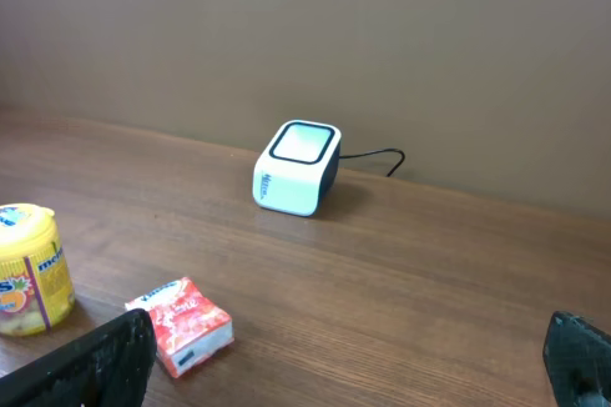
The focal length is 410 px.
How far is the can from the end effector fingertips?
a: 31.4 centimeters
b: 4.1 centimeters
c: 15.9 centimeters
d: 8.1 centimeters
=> a
